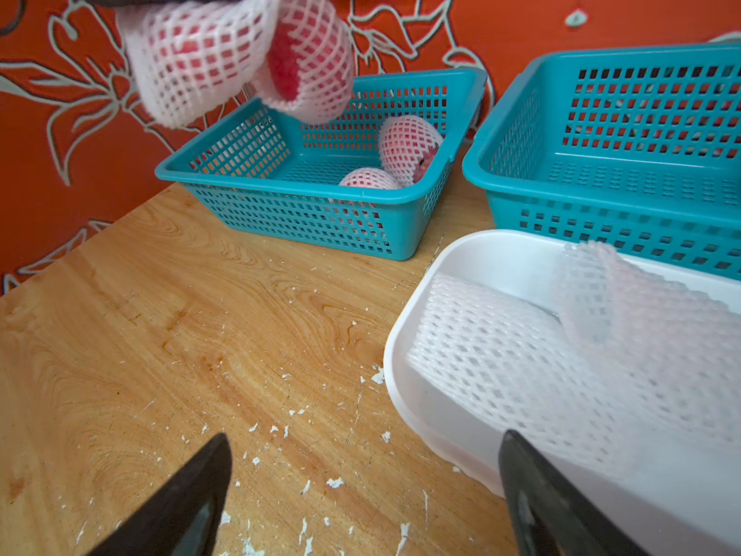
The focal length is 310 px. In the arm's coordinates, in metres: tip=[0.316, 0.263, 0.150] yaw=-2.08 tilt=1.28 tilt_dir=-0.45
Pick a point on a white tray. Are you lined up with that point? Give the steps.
White tray: pixel (499, 245)
Going straight down, the gripper lands at: (412, 535)
Gap right in the picture ≈ 0.091 m
Gap up in the picture ≈ 0.161 m
Picture right, in the arm's axes = (cos(yaw), sin(yaw)) = (cos(-2.08), sin(-2.08)) = (-0.487, -0.873)
Picture up, in the arm's axes = (-sin(yaw), cos(yaw)) = (0.873, -0.487)
Move = gap right · picture right + gap up · picture up = 0.091 · (-0.487, -0.873) + 0.161 · (0.873, -0.487) = (0.096, -0.158) m
New position = tip + move = (0.316, 0.263) + (0.096, -0.158) = (0.412, 0.105) m
Length of the move = √(0.096² + (-0.158)²) = 0.185 m
Lined up (within 0.02 m)? 0.185 ≥ 0.02, so no
